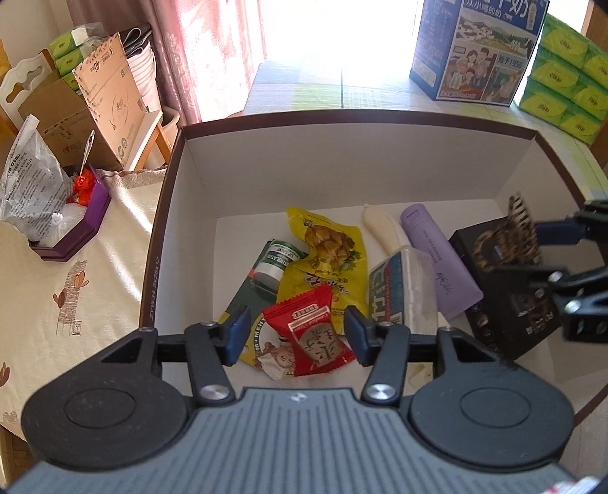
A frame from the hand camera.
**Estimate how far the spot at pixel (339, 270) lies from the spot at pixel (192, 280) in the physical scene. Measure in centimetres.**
11.9 cm

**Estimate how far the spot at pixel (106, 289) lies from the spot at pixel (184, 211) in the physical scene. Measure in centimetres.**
51.9 cm

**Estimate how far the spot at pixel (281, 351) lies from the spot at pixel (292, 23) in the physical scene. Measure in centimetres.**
142.5 cm

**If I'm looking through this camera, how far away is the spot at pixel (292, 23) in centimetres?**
107.3 cm

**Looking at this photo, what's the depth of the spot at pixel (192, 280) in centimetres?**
18.6 cm

